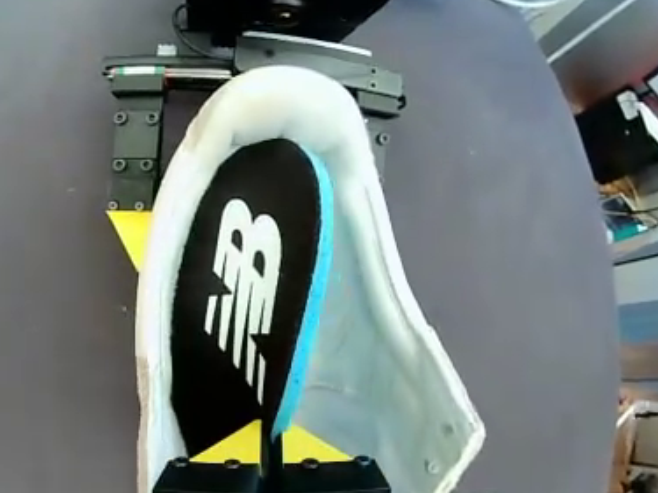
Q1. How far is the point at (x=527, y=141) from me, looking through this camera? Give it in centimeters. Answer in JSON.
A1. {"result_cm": 31.3}

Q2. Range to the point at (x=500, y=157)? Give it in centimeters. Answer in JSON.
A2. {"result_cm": 28.9}

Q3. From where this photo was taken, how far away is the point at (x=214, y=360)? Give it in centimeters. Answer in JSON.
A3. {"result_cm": 10.8}

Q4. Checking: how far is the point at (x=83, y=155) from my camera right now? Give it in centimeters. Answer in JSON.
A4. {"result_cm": 17.3}

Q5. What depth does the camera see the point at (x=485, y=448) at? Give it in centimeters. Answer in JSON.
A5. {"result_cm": 22.1}

